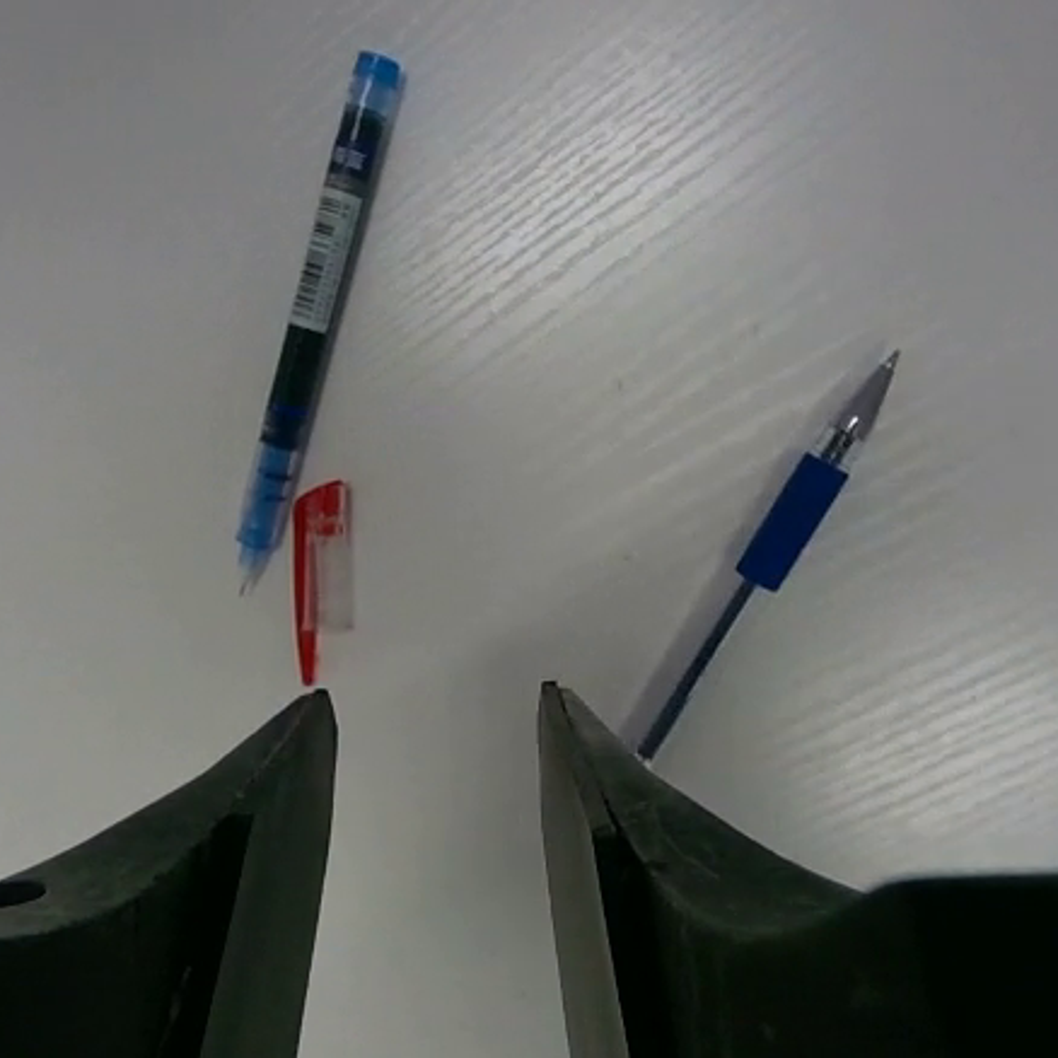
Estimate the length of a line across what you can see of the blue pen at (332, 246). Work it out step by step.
True span ~ 12.4 cm
Edges: (242, 590), (383, 55)
Span in pixels = sqrt((383 - 242)**2 + (590 - 55)**2) = 553 px
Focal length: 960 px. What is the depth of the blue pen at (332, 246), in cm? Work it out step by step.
Distance = focal length * true span / span in pixels = 960 * 12.4 / 553 = 21.5 cm
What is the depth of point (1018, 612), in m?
0.205
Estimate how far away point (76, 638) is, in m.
0.248
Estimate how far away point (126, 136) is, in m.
0.217
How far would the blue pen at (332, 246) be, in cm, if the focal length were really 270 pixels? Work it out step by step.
Distance = focal length * true span / span in pixels = 270 * 12.4 / 553 = 6.1 cm
